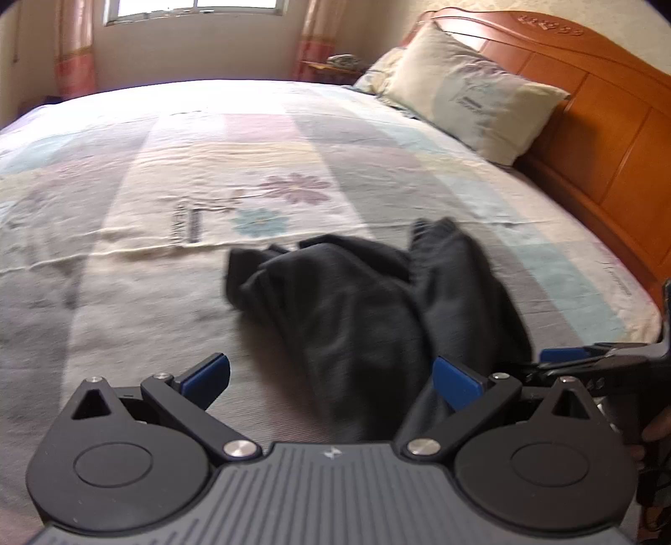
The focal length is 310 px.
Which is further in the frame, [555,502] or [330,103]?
[330,103]

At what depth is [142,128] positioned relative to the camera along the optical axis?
56.7 cm

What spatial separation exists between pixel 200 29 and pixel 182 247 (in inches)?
93.02

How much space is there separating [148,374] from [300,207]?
0.294 metres

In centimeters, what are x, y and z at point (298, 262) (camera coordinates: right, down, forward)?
(-2.2, -1.4, 20.7)

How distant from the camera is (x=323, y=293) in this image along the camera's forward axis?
204mm

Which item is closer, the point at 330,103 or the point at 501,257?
the point at 501,257

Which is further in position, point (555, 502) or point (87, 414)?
point (87, 414)

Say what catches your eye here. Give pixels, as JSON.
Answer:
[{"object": "crumpled dark garment", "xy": [368, 302]}]

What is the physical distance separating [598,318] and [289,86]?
1385mm

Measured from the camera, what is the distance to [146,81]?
5.487 ft

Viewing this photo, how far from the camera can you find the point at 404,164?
0.614 meters

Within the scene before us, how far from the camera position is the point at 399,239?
15.87 inches

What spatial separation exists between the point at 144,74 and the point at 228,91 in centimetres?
151.4

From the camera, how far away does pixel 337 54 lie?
201.4 cm

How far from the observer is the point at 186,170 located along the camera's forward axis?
442 millimetres

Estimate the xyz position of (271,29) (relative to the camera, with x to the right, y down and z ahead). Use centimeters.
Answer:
(-46.1, -193.5, 176.4)

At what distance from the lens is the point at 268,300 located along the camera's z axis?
22.4 centimetres
